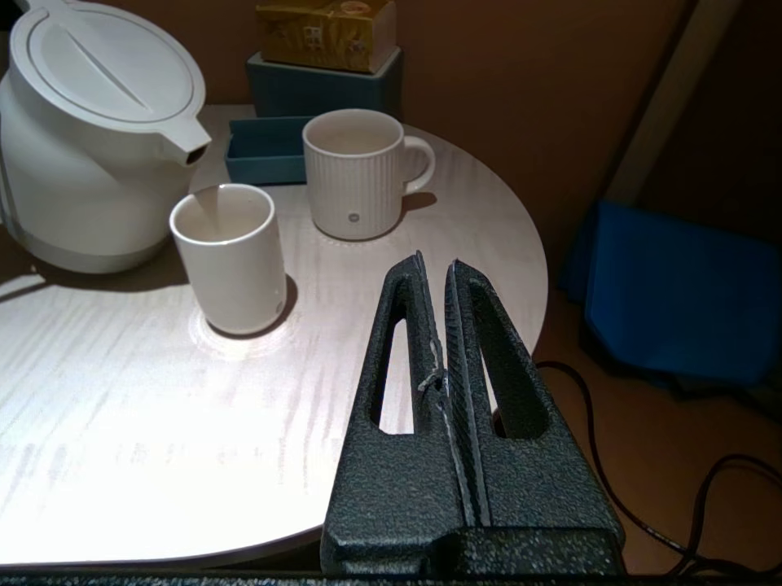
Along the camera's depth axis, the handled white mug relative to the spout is farther.
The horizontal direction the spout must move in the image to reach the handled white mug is right.
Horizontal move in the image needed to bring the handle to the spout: left.
